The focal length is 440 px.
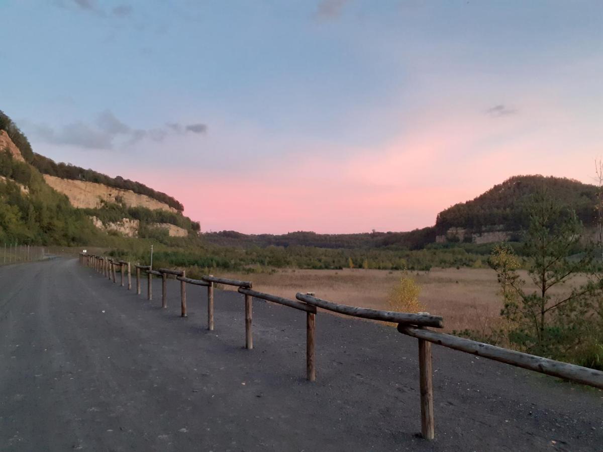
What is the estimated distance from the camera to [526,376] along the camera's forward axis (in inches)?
247

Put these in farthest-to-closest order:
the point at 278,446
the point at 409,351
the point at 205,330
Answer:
1. the point at 205,330
2. the point at 409,351
3. the point at 278,446

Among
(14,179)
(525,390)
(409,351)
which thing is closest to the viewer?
(525,390)

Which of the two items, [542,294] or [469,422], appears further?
[542,294]

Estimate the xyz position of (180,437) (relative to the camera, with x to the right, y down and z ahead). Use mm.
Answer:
(-1082, 1884, 3918)

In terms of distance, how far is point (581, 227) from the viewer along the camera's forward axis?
8.95 m

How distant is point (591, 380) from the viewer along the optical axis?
302cm

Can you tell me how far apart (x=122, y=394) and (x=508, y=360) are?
4.07 meters

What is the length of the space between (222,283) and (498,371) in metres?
4.95

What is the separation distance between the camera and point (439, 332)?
3990 mm

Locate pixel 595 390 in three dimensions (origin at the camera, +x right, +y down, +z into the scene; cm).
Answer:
(376, 211, 563)

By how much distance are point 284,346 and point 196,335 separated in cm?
193

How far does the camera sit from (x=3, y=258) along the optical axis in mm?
41750

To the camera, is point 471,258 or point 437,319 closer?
point 437,319

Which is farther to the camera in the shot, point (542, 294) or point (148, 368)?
point (542, 294)

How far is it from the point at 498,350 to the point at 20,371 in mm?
6035

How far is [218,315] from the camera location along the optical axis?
11.0 metres

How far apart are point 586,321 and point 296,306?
589 cm

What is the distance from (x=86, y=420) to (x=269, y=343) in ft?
12.6

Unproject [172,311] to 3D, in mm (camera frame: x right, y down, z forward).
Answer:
(-3357, 2223, 11398)

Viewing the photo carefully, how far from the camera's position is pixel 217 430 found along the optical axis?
4.08 metres

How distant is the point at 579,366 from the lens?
311cm

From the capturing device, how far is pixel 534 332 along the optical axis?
9281 mm
